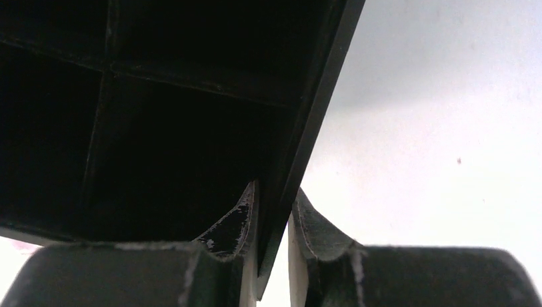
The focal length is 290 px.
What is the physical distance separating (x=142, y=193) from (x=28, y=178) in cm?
6.3

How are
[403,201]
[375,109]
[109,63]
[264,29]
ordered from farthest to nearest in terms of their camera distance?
[403,201] > [375,109] > [264,29] > [109,63]

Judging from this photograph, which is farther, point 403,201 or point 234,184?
point 403,201

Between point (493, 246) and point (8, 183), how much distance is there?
0.315 m

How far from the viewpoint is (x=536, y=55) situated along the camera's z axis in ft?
0.523

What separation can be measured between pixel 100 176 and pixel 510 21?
0.241 metres

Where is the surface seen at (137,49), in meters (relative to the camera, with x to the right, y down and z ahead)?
(-0.062, -0.049, 0.135)

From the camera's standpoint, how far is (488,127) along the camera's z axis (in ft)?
0.574

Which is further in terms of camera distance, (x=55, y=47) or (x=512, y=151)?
(x=512, y=151)

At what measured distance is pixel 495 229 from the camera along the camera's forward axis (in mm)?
200

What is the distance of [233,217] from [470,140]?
164 mm

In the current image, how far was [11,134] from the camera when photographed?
6.44 inches

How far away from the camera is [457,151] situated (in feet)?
0.595

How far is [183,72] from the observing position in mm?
132

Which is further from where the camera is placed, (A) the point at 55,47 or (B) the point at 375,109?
(B) the point at 375,109

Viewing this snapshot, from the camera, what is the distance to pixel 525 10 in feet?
0.499

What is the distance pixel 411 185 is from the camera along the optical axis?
0.627ft

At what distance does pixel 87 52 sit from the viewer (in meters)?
0.131

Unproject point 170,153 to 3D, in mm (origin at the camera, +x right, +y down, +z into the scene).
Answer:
(-57, 0, 165)

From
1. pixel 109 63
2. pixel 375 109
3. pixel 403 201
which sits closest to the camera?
pixel 109 63

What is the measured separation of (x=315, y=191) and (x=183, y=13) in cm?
13.2

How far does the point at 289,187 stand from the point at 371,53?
10.2 cm

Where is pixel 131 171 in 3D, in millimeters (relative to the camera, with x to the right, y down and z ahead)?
(-79, 10, 164)
